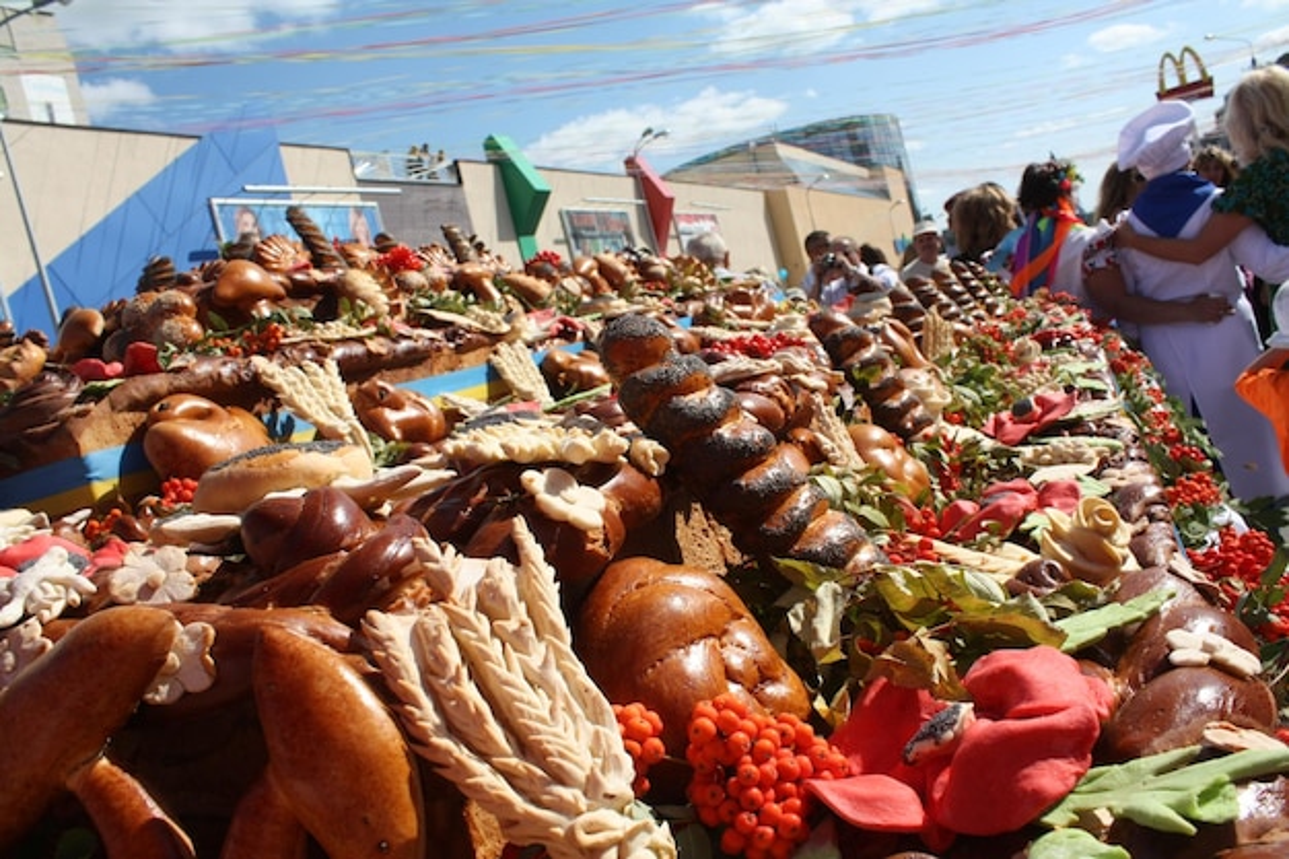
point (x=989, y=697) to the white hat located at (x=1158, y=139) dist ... 2.92m
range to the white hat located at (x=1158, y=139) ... 4.32m
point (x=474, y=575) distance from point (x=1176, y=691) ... 0.91m
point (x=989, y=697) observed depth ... 1.87m
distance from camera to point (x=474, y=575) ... 1.89m
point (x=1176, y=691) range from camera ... 1.91m
